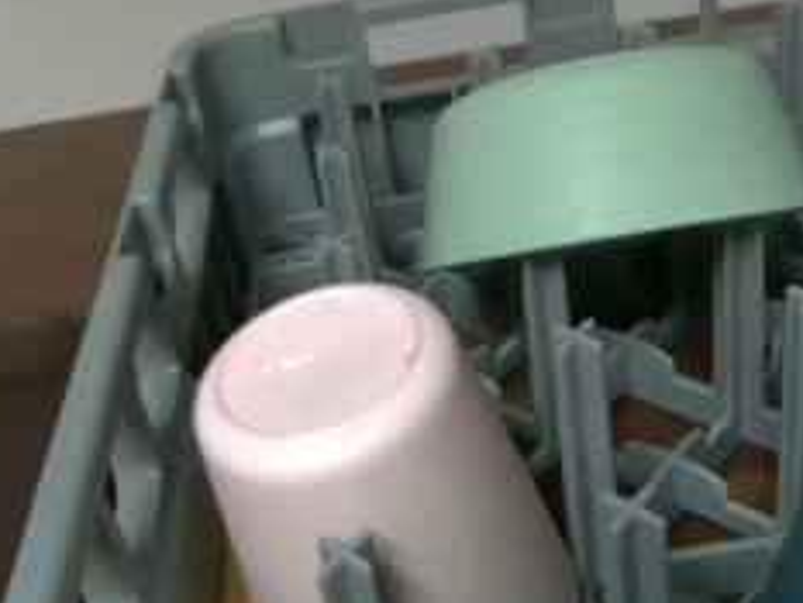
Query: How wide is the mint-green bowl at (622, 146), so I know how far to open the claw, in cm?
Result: about 4.8 cm
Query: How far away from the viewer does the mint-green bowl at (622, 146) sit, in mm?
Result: about 285 mm
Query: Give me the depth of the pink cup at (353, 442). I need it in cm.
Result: about 21.2 cm
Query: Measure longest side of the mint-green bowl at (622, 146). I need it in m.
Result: about 0.097 m
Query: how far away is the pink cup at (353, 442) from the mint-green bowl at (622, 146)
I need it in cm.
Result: about 11.6 cm
